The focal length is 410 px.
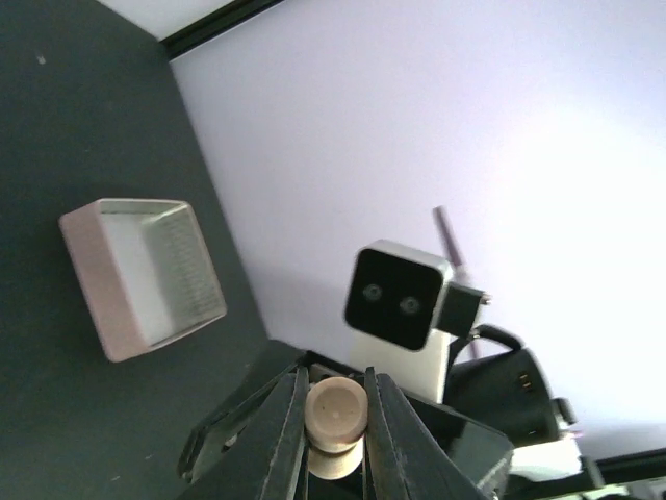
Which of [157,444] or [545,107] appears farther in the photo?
[545,107]

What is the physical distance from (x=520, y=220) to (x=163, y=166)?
615 mm

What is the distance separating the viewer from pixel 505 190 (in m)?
0.72

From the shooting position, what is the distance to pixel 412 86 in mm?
741

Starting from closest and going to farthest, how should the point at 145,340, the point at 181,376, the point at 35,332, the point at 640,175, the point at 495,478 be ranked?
the point at 495,478 → the point at 35,332 → the point at 145,340 → the point at 181,376 → the point at 640,175

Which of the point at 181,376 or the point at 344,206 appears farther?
the point at 344,206

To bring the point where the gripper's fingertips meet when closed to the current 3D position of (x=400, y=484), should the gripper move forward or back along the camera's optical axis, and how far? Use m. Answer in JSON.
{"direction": "back", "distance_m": 0.045}

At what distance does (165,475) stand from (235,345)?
242 mm

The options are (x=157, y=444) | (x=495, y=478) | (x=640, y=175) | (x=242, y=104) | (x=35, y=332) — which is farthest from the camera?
(x=242, y=104)

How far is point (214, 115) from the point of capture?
2.713ft

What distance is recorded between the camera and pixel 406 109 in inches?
29.41

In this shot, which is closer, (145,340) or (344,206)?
(145,340)

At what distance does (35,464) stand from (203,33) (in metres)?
0.76

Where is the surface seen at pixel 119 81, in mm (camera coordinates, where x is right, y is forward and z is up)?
(-325, 610, 258)

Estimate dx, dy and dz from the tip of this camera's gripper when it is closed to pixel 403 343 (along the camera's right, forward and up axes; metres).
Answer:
(0.030, 0.087, -0.007)

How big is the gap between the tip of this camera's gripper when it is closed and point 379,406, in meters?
0.03

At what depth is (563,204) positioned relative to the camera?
27.88 inches

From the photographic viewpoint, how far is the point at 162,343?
1.560 feet

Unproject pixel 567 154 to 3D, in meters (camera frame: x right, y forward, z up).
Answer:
(0.403, 0.699, 0.169)

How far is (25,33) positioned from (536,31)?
2.464 ft

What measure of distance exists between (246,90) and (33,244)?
0.53 m

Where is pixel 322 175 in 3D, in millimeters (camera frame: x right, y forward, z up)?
(-24, 790, 149)

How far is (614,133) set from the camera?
0.68 meters

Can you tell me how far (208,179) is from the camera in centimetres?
77.3

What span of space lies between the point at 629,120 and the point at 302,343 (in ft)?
2.32

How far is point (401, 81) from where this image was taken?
744mm

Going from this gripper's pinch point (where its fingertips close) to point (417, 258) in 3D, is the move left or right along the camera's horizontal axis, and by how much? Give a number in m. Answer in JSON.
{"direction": "right", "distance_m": 0.036}
